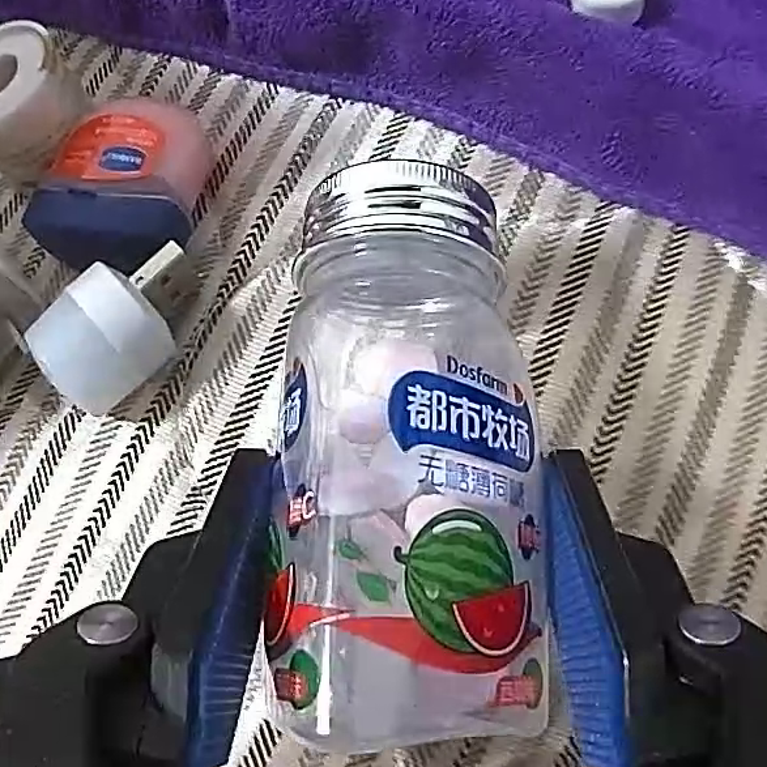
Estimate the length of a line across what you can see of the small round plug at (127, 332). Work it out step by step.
Physical size ≈ 2.3 cm
Endpoints: (81, 275), (162, 374)
Size in pixels = √((162 - 81)² + (374 - 275)²) = 128 px
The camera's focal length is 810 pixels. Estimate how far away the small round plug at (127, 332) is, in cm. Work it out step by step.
Distance from the camera = focal length × physical size / size in pixels = 810 × 2.3 / 128 = 14.6 cm
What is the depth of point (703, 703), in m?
0.067
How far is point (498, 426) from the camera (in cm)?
10.1
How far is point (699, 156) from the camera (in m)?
0.135
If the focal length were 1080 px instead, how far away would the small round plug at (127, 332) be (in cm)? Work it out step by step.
Distance from the camera = focal length × physical size / size in pixels = 1080 × 2.3 / 128 = 19.4 cm
